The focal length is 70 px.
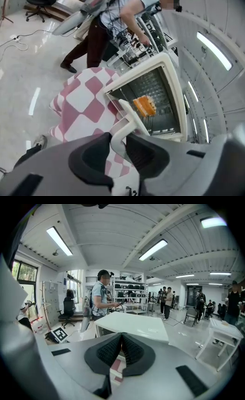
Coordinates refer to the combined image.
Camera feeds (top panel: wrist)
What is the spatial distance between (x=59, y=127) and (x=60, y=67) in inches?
42.98

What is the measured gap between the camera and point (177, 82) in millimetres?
168

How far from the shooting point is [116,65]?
2.147 metres

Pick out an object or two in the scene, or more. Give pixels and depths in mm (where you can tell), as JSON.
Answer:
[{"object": "door", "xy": [120, 103]}, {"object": "rack", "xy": [156, 90], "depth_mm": 454}]

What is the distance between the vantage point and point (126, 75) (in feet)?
0.711

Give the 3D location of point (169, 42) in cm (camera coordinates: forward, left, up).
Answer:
(246.8, -225.3, 261.7)

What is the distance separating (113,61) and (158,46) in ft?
6.821

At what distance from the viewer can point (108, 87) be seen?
264 millimetres

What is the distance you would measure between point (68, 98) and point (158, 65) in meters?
0.273

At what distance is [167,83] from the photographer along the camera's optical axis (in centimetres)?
19.7

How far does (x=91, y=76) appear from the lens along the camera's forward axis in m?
0.278

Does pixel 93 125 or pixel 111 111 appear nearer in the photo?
pixel 93 125

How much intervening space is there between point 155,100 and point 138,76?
35.2 cm

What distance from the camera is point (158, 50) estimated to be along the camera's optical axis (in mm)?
2401

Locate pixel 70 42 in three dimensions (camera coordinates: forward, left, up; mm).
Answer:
(1006, 1061, 1163)

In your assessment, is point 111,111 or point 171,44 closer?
point 111,111

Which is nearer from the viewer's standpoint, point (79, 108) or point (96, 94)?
point (79, 108)

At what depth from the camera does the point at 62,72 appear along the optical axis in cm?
77.7
